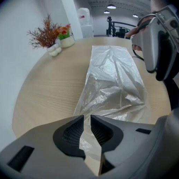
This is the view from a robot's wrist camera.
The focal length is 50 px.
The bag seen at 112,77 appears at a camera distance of 15.4 centimeters.
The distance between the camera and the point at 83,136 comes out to 11.6 centimeters.
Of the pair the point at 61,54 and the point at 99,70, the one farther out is the point at 61,54.
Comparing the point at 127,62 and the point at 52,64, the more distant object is the point at 52,64.
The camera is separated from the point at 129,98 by 13.7 centimeters.
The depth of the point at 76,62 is 24.5 centimeters.
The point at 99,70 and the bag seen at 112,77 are 4.8 centimeters apart.
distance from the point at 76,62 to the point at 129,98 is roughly 27.2 centimeters
